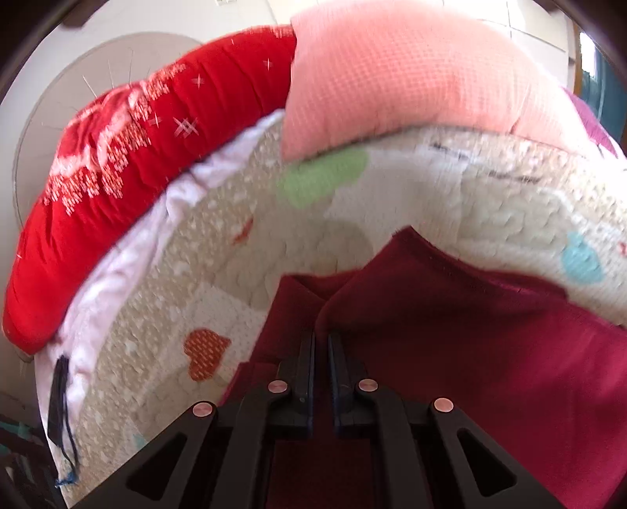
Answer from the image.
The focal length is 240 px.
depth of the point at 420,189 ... 170 millimeters.
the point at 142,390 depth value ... 155 millimeters.
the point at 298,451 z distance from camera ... 94 millimeters.
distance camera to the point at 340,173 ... 204 millimeters.
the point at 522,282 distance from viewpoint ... 110 millimeters.
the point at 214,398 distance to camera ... 141 millimeters.
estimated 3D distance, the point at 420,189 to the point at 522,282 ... 106 millimeters.
